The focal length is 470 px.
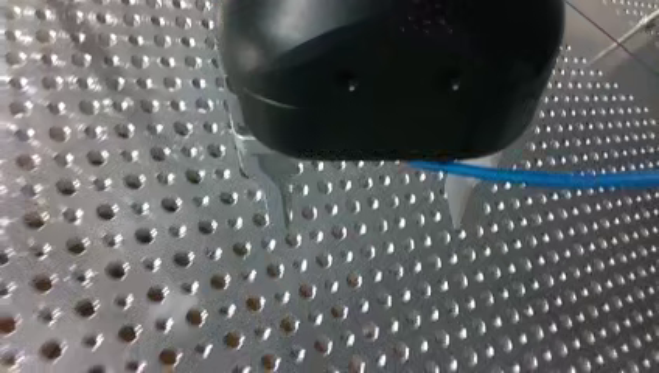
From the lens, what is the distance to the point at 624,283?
344 mm

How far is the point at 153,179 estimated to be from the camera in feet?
0.759

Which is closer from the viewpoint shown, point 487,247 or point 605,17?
point 487,247

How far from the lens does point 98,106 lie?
0.775 feet

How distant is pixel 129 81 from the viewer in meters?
0.248

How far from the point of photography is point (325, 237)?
0.257 m

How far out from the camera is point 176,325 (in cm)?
20.9

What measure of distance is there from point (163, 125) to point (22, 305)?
10.5 cm

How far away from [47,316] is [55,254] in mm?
26

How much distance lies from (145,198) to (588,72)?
0.409 meters

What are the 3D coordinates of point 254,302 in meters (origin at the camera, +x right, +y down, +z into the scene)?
(-0.039, 0.049, 0.227)

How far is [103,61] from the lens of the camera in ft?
0.809

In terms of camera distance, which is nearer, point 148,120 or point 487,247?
point 148,120

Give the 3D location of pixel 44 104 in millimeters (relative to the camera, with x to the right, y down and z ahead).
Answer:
(-138, -46, 225)

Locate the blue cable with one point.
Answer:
[544, 177]

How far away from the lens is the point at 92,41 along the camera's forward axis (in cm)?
24.9

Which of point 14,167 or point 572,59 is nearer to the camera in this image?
point 14,167

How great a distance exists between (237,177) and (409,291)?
0.114m
